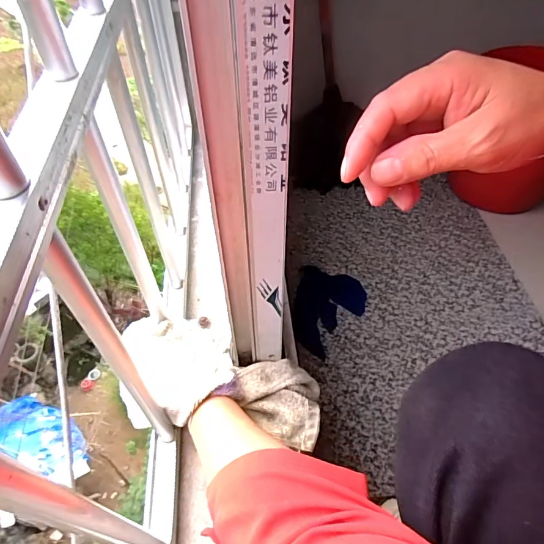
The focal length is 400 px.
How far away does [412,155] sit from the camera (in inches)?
8.57

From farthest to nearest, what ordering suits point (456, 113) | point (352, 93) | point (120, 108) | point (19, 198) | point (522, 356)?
point (352, 93), point (120, 108), point (522, 356), point (456, 113), point (19, 198)

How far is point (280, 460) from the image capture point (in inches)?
11.76

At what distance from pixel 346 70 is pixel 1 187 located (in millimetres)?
1363

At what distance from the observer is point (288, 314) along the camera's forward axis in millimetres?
599

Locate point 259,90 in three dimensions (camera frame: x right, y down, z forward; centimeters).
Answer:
(-0.7, -10.6, 23.7)

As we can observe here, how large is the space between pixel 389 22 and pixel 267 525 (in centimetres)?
141.9

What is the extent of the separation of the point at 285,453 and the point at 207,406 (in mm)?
122

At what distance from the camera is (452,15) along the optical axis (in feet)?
4.173

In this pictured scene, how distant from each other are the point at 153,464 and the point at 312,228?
2.731 ft

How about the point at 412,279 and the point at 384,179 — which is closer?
the point at 384,179

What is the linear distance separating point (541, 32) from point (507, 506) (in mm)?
1646

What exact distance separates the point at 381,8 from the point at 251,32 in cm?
126.2

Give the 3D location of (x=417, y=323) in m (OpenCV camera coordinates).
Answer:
(0.348, 0.122, 0.967)

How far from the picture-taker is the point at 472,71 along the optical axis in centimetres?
20.5

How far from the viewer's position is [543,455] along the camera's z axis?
217 millimetres

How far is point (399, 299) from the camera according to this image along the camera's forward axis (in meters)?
1.016

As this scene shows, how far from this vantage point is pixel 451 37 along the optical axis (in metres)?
1.342

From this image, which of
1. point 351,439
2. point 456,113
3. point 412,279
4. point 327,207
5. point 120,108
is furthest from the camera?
point 327,207

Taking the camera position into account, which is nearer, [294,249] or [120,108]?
[120,108]

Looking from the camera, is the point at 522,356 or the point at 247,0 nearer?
the point at 247,0

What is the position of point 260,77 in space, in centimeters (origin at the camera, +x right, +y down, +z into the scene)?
(-0.6, -11.1, 23.1)

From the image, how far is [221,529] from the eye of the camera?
0.911 ft
